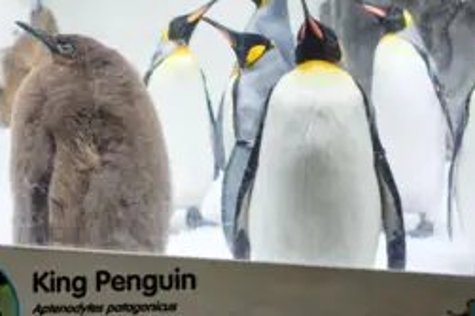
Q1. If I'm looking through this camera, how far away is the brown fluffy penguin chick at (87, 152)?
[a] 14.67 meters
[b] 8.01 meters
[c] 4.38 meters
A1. c

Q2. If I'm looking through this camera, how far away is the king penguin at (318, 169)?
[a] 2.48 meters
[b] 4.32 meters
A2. b

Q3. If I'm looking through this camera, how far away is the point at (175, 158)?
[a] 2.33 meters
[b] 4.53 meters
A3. b

